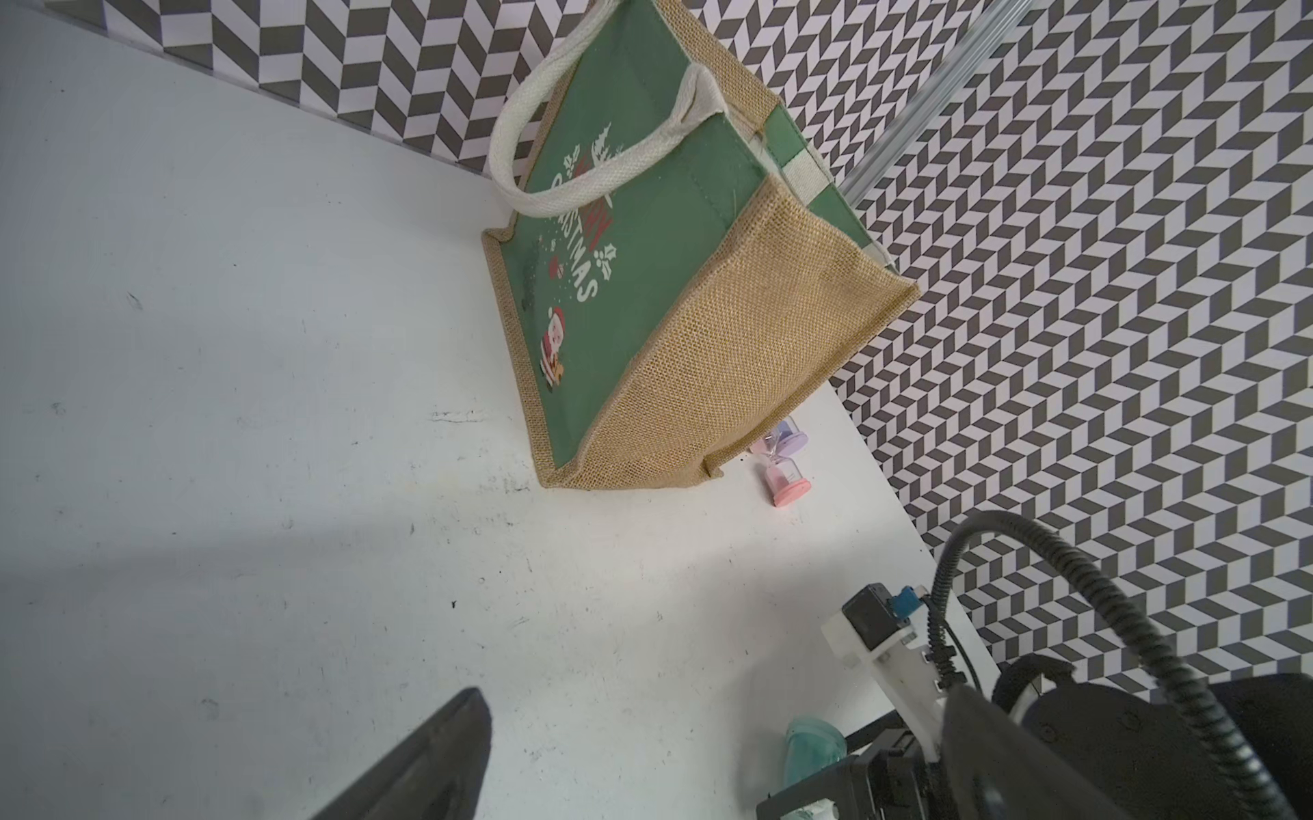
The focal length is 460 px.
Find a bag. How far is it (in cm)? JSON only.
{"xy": [690, 285], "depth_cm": 23.1}
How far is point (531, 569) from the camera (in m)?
0.286
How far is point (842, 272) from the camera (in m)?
0.266
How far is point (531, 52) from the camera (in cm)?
42.2
